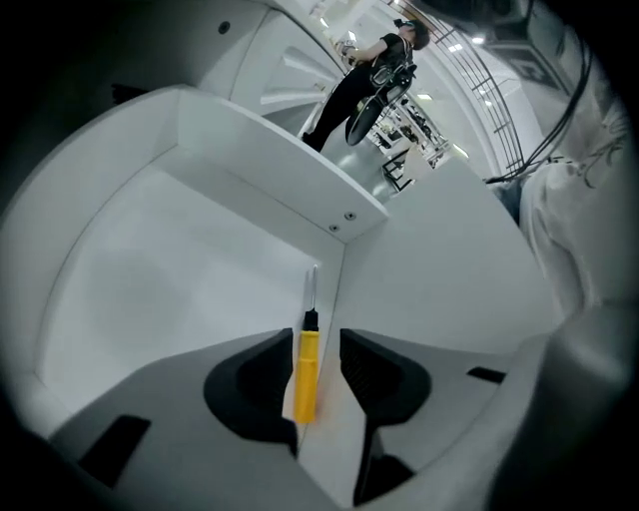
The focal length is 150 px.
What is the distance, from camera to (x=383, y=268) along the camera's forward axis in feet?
0.473

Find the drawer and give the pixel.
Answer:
(150, 250)

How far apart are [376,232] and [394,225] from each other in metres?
0.024

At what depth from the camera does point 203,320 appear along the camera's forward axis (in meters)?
0.104

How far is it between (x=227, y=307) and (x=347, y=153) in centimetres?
227.2

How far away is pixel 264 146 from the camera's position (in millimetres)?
122

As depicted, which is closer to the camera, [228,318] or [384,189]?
[228,318]

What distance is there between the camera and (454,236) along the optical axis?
95 mm

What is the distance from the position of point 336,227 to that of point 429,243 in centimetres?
11.0

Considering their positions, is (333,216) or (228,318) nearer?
(228,318)

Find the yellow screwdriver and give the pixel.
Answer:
[306,381]

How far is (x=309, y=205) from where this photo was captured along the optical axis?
17.2 centimetres

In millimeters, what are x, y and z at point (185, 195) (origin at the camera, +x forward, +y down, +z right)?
(117, -61, -136)

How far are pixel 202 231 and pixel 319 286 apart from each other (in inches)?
5.47

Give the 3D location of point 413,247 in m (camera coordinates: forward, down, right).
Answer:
(0.124, -0.007, 0.086)

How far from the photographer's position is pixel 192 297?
0.103m

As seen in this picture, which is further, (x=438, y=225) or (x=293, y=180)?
(x=293, y=180)

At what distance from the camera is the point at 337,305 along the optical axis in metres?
0.176

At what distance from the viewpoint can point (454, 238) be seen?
95 millimetres
